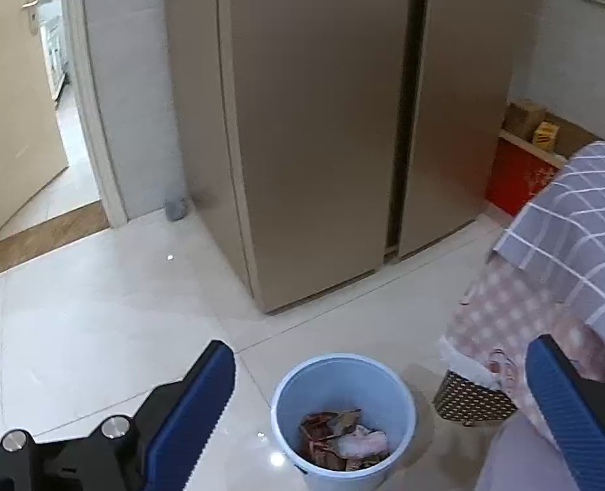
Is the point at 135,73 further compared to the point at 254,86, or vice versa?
the point at 135,73

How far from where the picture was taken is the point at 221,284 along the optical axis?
1.245 metres

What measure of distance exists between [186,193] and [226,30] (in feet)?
3.330

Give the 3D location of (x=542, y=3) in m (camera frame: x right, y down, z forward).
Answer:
(0.895, -0.964, 1.150)

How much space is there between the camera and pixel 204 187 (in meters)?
1.233

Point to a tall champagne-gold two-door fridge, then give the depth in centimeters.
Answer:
(324, 59), 75.6 centimeters

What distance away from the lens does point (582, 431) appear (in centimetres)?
6.7

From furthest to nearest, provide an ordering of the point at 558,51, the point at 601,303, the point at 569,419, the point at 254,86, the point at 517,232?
the point at 558,51 → the point at 254,86 → the point at 517,232 → the point at 601,303 → the point at 569,419

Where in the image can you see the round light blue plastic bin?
(343, 470)

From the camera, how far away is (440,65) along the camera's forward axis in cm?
89.4

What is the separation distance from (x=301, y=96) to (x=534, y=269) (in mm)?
606

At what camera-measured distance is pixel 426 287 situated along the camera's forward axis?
1.192m

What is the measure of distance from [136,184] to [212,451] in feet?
3.456

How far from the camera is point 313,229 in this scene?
1.021 m

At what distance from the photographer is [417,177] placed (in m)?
1.092

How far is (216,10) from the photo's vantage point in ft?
2.182

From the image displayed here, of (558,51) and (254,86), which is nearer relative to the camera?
(254,86)

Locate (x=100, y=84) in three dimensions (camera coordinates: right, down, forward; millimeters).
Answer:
(-733, -541, 1197)

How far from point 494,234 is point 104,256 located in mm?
1459
